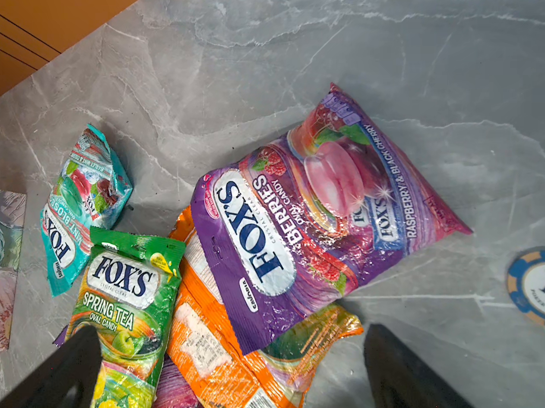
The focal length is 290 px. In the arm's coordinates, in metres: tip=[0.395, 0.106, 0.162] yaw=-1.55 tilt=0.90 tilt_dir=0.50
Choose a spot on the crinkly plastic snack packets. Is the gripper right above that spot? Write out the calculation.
Crinkly plastic snack packets: pixel (297, 227)
Going straight down, the gripper lands at: (320, 302)
Gap right in the picture ≈ -0.010 m
Gap up in the picture ≈ 0.048 m
Picture right, in the arm's axes = (cos(yaw), sin(yaw)) = (cos(-1.55), sin(-1.55)) = (0.021, -1.000)
Picture up, in the arm's axes = (-sin(yaw), cos(yaw)) = (1.000, 0.021)
Move = gap right × picture right + gap up × picture up = -0.010 × (0.021, -1.000) + 0.048 × (1.000, 0.021) = (0.048, 0.011) m
Target = tip + move = (0.395, 0.106) + (0.048, 0.011) = (0.443, 0.117) m
Distance to move = √(0.048² + 0.011²) = 0.049 m
Lined up (within 0.02 m)? 0.049 ≥ 0.02, so no
